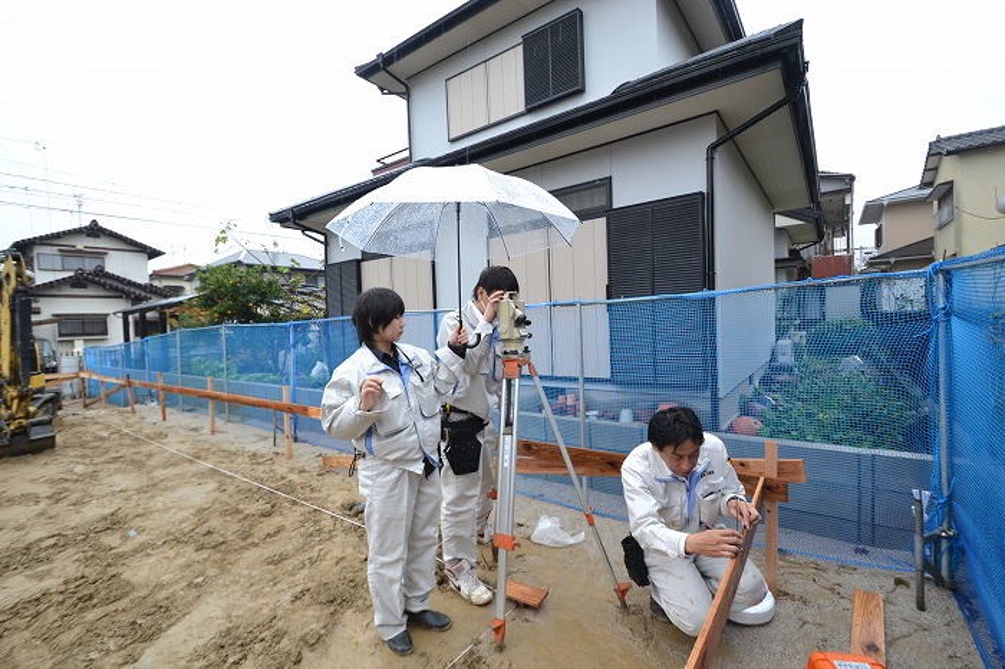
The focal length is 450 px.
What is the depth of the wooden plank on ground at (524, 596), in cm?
269.7
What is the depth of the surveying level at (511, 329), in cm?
231.2
